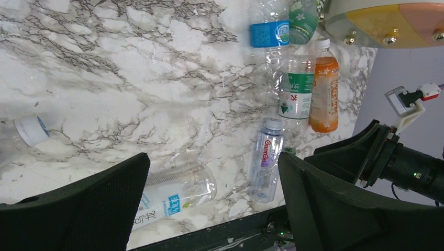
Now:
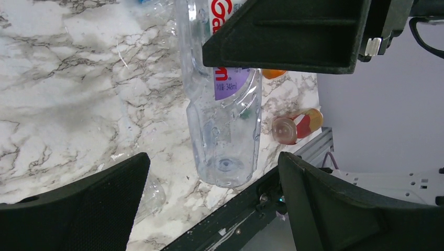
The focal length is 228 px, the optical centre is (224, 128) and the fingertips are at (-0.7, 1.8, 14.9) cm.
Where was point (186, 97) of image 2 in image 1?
[250, 123]
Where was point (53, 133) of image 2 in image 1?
[161, 119]
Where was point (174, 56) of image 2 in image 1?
[256, 90]
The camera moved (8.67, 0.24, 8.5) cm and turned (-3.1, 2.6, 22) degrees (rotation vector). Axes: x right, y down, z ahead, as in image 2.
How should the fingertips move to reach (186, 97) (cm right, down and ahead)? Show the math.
Match in image 1: (250, 123)
Lens distortion: small
With the camera's turn undone = (250, 123) rotated by (3.1, -2.6, -22) degrees = (234, 104)
Disparity in x = 234 − 186 = 48 px
Pixels from centre = 234 − 224 = 10 px
Depth = (focal length × move right − pixels from centre × move ahead) ÷ disparity = (228 × 8.67 − 10 × 8.5) ÷ 48 = (1976.76 − 85) ÷ 48 = 1891.76 ÷ 48 = 39.4 cm
Right of the camera = (x − centre x) × depth ÷ focal length = (186 − 224) × 39.4 ÷ 228 = -6.6 cm
Down from the camera = (y − centre y) × depth ÷ focal length = (97 − 128) × 39.4 ÷ 228 = -5.4 cm
From the fingertips = (right, down, depth) − fingertips = (-6.6, -5.4, 39.4) − (-0.7, 1.8, 14.9) = (-5.9, -7.2, 24.5) cm
Between the fingers? no
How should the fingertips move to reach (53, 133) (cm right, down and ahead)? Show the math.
Match in image 1: (161, 119)
Lens distortion: small
With the camera's turn undone = (161, 119) rotated by (3.1, -2.6, -22) degrees = (149, 133)
Disparity in x = 149 − 53 = 96 px
Pixels from centre = 149 − 224 = -75 px
Depth = (focal length × move right − pixels from centre × move ahead) ÷ disparity = (228 × 8.67 − (-75) × 8.5) ÷ 96 = (1976.76 − (-637.5)) ÷ 96 = 2614.26 ÷ 96 = 27.2 cm
Right of the camera ≈ -20.6 cm
Down from the camera ≈ 0.6 cm
From the fingertips = (right, down, depth) − fingertips = (-20.6, 0.6, 27.2) − (-0.7, 1.8, 14.9) = (-19.9, -1.2, 12.3) cm
Between the fingers? no
